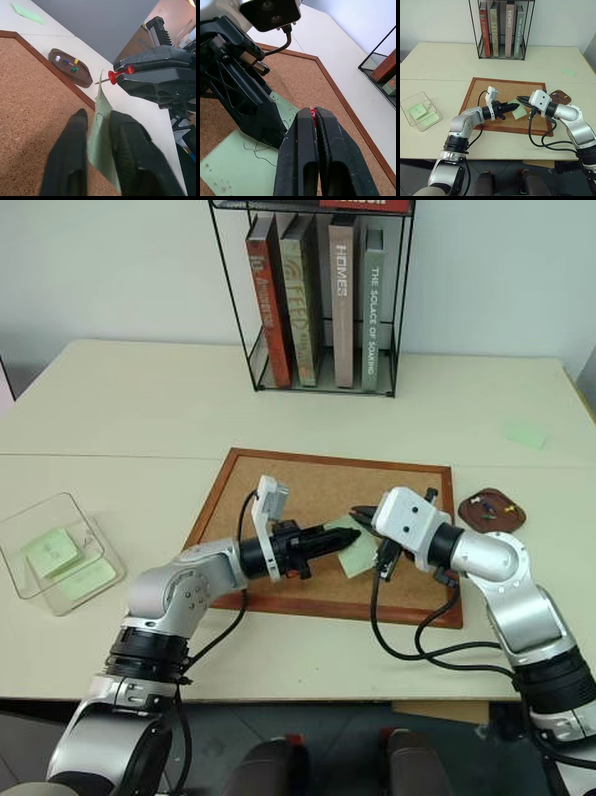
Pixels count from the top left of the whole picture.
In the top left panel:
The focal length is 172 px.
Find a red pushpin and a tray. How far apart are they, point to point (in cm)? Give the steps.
Red pushpin: at (112, 77), depth ~ 9.1 cm
Tray: at (84, 78), depth ~ 32.9 cm
Gap in the image plane ~ 3.4 cm
Depth gap = 32.9 - 9.1 = 23.8 cm
Straight-line distance = sqrt(gap in the image plane**2 + depth gap**2) = sqrt(3.4**2 + 23.8**2) = 24.0 cm
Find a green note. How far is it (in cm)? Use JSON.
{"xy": [102, 140], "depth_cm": 8.3}
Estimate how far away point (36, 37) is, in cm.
38.6
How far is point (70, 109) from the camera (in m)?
0.217
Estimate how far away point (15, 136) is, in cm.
14.1
